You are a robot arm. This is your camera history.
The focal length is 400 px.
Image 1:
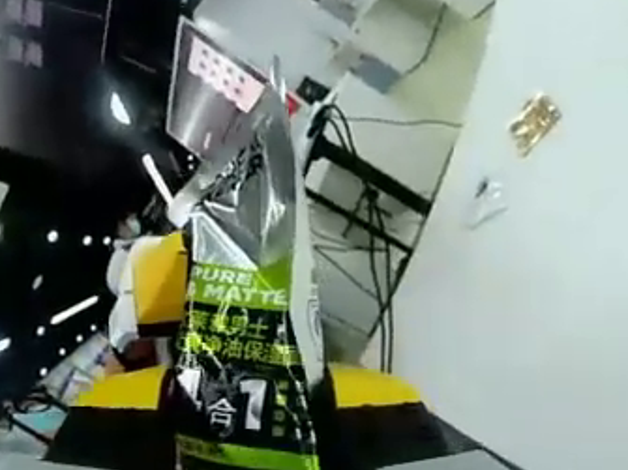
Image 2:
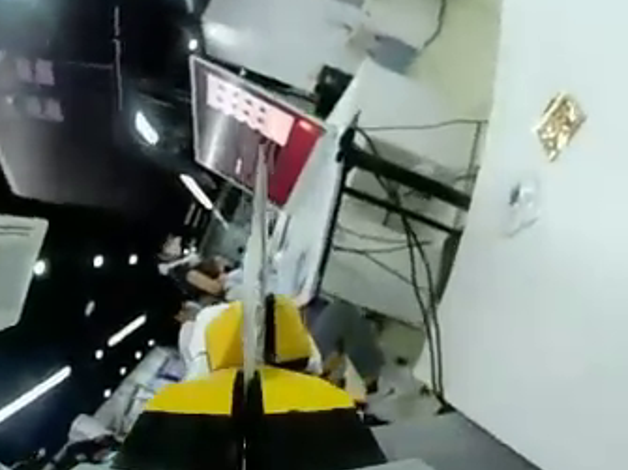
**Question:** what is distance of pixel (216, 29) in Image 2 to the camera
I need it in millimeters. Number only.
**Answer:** 4327

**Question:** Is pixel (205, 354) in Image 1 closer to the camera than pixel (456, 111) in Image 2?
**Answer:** Yes

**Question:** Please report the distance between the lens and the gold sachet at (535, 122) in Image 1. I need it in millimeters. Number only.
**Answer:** 357

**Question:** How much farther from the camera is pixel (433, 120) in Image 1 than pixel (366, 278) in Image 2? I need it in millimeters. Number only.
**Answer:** 792

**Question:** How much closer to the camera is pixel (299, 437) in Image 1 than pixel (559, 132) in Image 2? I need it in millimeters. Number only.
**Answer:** 251

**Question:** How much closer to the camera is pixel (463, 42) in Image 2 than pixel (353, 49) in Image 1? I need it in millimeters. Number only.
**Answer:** 1305

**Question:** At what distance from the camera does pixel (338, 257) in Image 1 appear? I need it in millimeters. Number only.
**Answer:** 1891

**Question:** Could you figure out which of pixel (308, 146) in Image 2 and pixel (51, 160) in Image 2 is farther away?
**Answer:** pixel (51, 160) in Image 2

